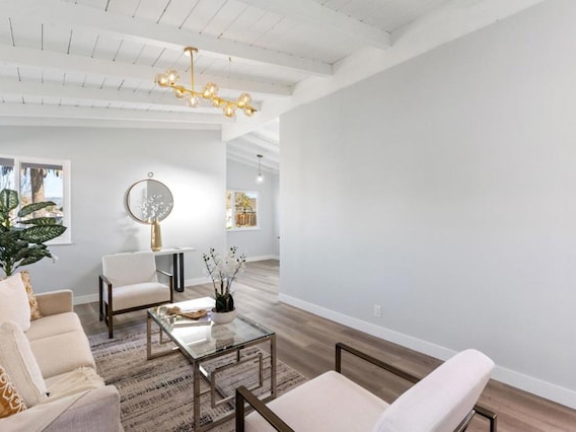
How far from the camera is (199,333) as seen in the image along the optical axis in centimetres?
231

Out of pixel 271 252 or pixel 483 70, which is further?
pixel 271 252

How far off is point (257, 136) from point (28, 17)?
4316 mm

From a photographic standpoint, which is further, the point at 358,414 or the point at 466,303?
the point at 466,303

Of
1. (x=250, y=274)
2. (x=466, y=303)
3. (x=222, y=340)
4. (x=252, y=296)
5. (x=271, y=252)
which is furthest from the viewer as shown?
(x=271, y=252)

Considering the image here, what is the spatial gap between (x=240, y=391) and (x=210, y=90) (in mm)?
2173

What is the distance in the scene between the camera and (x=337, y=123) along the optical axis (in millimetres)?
3787

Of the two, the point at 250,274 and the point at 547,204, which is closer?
the point at 547,204

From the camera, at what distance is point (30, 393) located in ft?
4.39

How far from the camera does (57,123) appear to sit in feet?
14.9

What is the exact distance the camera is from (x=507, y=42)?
239 centimetres

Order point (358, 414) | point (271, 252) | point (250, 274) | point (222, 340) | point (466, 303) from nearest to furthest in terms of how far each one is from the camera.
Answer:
1. point (358, 414)
2. point (222, 340)
3. point (466, 303)
4. point (250, 274)
5. point (271, 252)

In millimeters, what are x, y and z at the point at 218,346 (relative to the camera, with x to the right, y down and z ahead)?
(-457, 856, 2102)

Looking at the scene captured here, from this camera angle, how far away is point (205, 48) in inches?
112

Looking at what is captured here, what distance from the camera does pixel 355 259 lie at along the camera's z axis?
362 cm

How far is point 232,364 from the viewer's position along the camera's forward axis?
7.08 ft

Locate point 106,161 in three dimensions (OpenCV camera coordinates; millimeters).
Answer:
(-2835, -849, 5002)

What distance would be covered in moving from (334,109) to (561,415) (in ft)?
10.9

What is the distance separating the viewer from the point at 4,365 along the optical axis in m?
1.33

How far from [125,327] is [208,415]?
84.3 inches

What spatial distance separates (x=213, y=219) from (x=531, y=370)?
5.05 m

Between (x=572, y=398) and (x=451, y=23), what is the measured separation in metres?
2.93

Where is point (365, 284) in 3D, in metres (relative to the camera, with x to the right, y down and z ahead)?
(0.85, 0.75, 3.51)
